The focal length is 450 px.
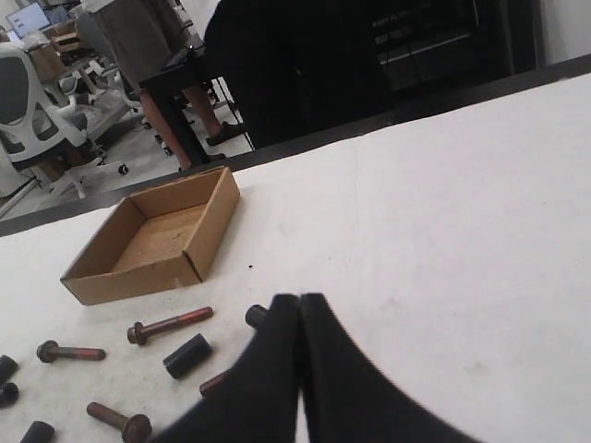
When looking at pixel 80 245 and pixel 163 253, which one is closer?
pixel 163 253

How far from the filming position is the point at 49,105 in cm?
268.9

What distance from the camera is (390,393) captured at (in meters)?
0.072

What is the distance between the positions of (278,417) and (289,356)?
2.0 cm

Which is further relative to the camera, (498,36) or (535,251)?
(498,36)

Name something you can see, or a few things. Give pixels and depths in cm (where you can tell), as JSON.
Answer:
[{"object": "box", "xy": [129, 281], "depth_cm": 44.4}, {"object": "bolt", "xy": [170, 324], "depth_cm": 38.7}, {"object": "sleeve", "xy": [256, 315]}]

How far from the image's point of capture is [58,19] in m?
3.472

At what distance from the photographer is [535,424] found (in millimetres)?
228

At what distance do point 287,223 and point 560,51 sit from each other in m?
0.991

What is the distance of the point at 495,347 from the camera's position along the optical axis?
0.269 m

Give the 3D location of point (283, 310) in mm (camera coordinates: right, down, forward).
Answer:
(-3, 25, 103)

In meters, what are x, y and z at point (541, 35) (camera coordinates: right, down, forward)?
(0.675, -0.456, 1.251)

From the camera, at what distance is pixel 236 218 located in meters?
0.498

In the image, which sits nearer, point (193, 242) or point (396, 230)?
point (396, 230)

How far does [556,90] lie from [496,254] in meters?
0.245

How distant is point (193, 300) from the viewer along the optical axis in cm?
41.0

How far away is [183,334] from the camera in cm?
37.8

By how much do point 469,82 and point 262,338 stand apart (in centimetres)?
221.7
